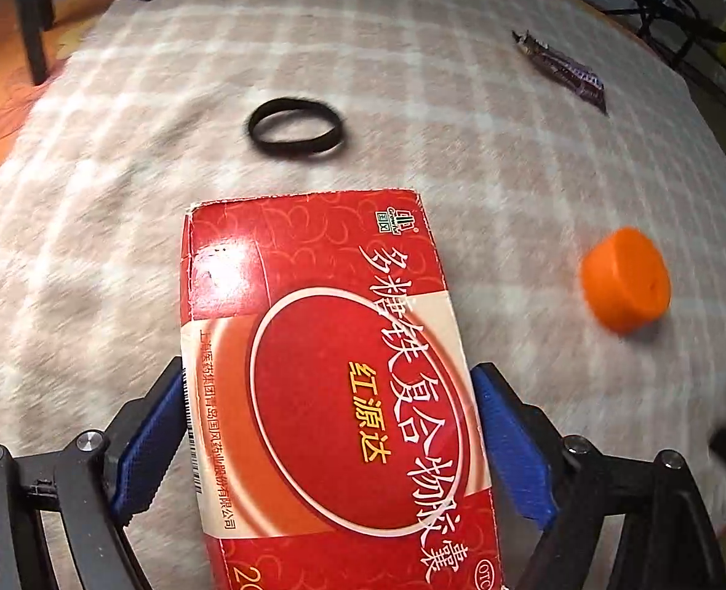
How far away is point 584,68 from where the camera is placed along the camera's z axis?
8.49 inches

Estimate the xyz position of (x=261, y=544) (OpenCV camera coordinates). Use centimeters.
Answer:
(-2.3, 6.3, 7.7)

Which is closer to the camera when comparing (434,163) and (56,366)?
(56,366)

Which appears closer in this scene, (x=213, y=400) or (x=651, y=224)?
(x=213, y=400)

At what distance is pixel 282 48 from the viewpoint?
17.4 cm

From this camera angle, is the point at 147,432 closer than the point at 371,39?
Yes

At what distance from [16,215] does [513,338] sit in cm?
22.4

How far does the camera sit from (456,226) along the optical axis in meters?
0.150

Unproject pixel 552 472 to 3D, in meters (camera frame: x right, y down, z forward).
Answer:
(0.041, 0.039, 0.068)

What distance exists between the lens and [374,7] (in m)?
0.206

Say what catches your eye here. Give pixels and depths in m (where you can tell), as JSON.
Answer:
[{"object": "orange cap", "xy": [626, 278], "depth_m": 0.131}, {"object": "dark snack wrapper", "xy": [564, 70], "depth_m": 0.203}, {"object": "red medicine box", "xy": [334, 416], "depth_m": 0.093}, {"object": "black ring-shaped band", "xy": [296, 127]}, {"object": "beige checked blanket", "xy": [451, 58], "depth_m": 0.195}]

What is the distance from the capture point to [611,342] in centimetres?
14.6

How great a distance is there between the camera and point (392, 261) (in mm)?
111

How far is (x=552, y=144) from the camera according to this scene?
0.183 metres

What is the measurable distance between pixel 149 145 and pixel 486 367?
6.35 inches

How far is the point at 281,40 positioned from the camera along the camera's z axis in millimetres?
177

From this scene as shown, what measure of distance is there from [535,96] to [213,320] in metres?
0.223
